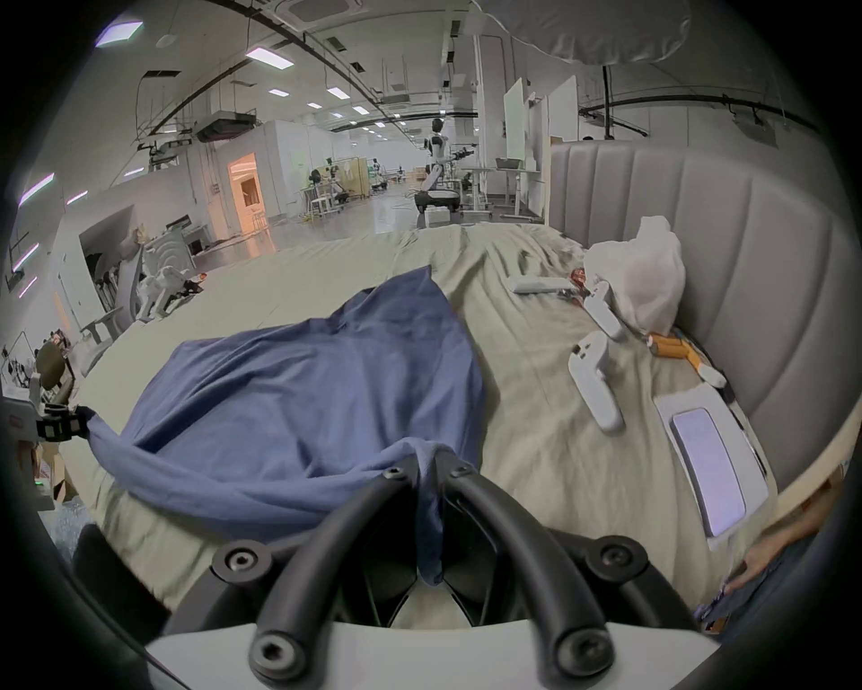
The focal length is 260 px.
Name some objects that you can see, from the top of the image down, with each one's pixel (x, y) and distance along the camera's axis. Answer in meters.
white humanoid robot: [428, 195], 3.400 m
white chair: [323, 202], 4.821 m
white chair: [259, 218], 5.218 m
white handheld device: [595, 304], 0.390 m
white handheld device: [587, 359], 0.276 m

